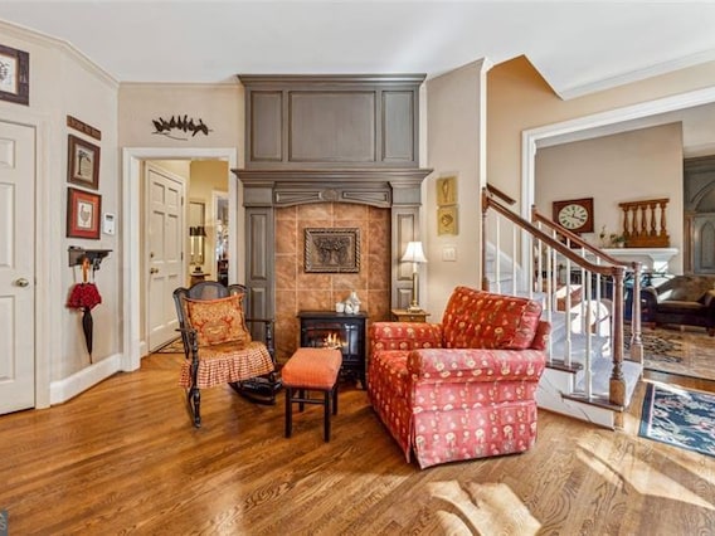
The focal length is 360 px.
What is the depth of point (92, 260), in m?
3.092
